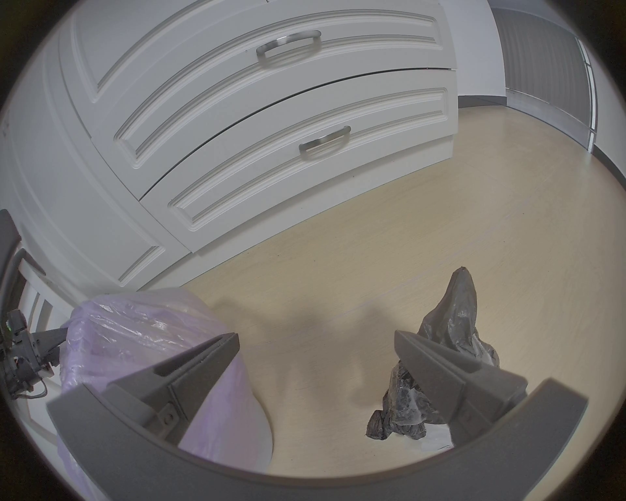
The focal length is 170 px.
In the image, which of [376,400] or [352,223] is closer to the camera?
[376,400]

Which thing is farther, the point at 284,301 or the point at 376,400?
the point at 284,301

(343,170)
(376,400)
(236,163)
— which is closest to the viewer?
(376,400)

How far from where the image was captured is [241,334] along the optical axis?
28.3 cm

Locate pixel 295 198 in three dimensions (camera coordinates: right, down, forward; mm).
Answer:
(-39, -120, 376)

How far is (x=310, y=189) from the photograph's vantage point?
0.37 m

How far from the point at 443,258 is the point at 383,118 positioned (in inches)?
12.09

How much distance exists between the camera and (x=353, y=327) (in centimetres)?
22.6

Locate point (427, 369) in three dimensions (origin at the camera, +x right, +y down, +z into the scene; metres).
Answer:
(0.052, 0.054, 0.057)

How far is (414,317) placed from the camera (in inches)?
7.99

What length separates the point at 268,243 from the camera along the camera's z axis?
0.42 m

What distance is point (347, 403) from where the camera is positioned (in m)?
0.17

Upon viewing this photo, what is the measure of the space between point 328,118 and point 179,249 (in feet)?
1.52

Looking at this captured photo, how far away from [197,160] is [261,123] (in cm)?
13.8

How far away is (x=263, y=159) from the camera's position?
0.973 feet

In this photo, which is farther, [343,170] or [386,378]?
[343,170]

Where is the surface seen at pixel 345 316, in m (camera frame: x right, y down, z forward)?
(0.050, 0.098, 0.240)

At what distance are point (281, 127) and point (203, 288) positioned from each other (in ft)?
1.41

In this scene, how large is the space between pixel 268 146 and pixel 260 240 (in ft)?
0.75

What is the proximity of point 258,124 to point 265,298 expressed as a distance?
323 mm

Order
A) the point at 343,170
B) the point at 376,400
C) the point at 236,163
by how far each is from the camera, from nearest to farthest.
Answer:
the point at 376,400 < the point at 236,163 < the point at 343,170

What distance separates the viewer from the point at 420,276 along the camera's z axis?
234 mm

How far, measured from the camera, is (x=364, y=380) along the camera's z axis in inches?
6.98
